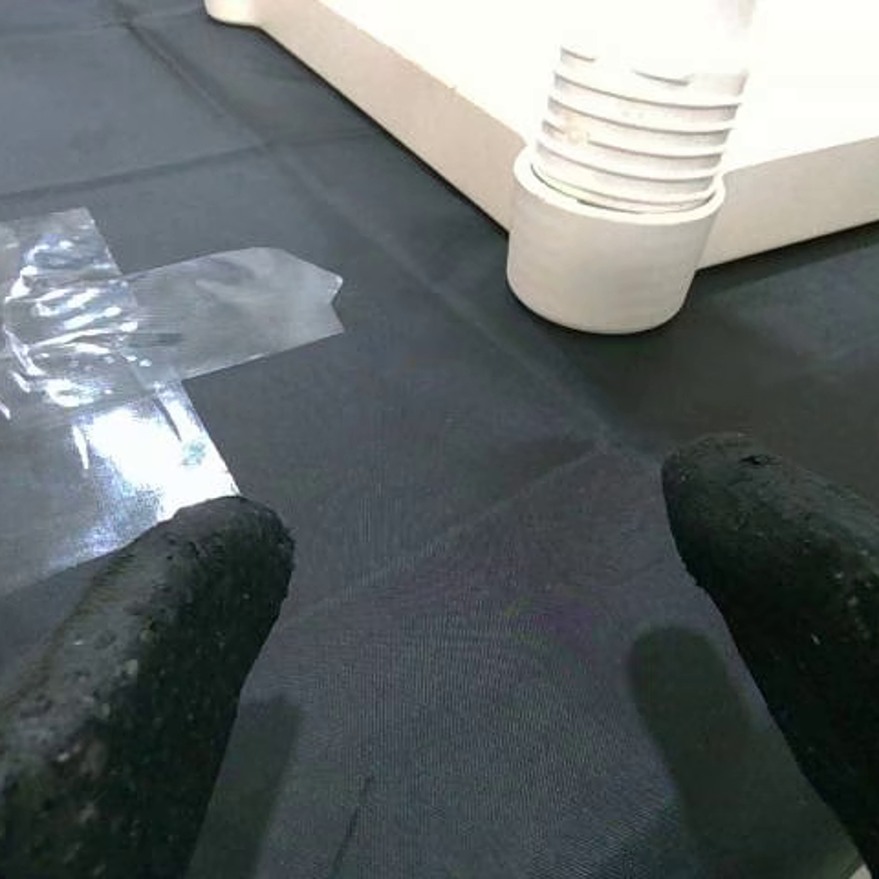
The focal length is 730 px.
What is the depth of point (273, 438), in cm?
18.2
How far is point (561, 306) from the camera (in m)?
0.212
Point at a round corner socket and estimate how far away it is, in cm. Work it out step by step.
Location: (594, 270)
Opposite edges: (509, 232), (697, 263)
Span in the image = sqrt((697 - 509)^2 + (263 - 232)^2) = 191 px
Physical span: about 5.4 cm
Depth = focal length * physical span / span in the image = 730 * 5.4 / 191 = 20.6 cm
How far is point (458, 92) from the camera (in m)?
0.247
